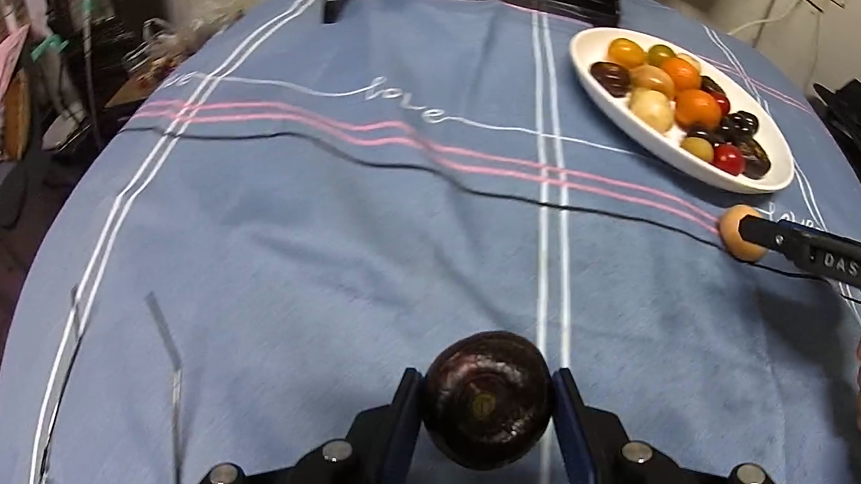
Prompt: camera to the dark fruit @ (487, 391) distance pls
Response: 10.8cm.

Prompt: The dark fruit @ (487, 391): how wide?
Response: 4.0cm.

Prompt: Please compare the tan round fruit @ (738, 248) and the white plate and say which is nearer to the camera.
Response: The tan round fruit.

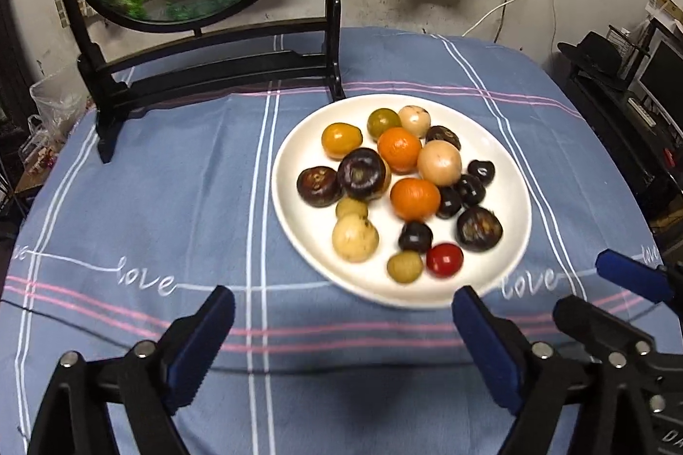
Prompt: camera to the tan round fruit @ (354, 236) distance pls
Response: 22.7cm.

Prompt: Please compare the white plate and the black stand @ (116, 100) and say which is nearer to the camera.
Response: The white plate.

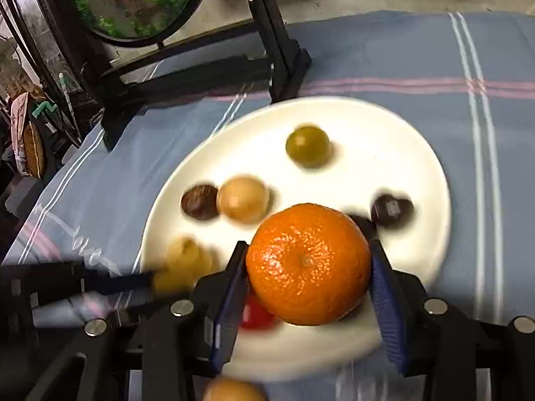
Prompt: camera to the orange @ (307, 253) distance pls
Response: 10.4cm.

